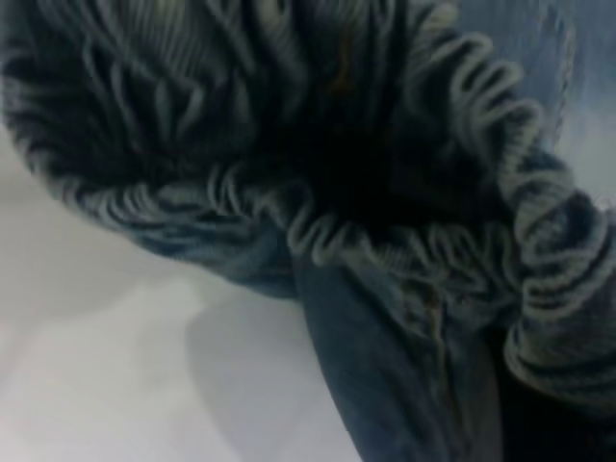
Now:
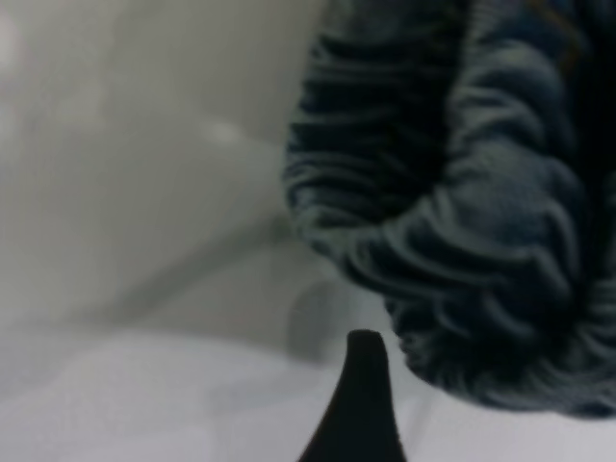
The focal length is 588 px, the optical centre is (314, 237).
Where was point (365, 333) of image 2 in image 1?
on the gripper
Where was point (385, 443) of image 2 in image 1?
on the gripper
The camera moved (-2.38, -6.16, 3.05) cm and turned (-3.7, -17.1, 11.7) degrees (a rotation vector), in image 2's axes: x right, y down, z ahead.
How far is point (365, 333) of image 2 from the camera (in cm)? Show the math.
Same point in image 1: it moves with the camera, so can't triangulate
Depth by eye ≈ 12.3 cm
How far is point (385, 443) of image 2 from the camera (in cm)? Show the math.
Same point in image 1: it moves with the camera, so can't triangulate
Depth by eye ≈ 8.5 cm
